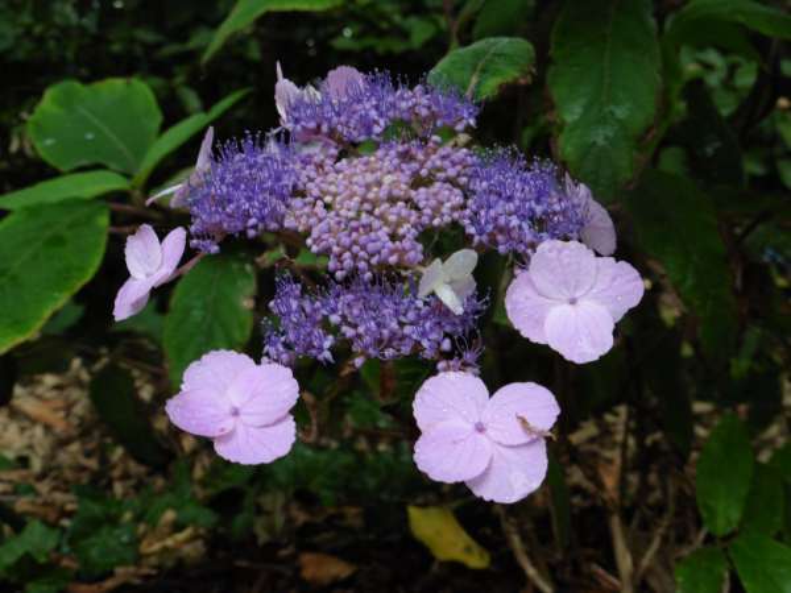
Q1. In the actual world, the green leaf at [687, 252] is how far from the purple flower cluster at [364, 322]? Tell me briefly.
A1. ~151 millimetres

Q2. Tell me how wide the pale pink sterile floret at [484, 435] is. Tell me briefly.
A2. It measures about 32 millimetres.

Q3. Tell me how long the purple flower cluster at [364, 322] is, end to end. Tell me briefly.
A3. Maybe 49 millimetres.

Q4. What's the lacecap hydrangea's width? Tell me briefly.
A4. Just about 116 millimetres.

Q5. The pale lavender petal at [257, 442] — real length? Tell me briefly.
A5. I'd put the pale lavender petal at [257, 442] at 19 millimetres.

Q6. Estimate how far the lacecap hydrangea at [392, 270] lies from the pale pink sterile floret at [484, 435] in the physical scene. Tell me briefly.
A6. Straight line: 51 millimetres.

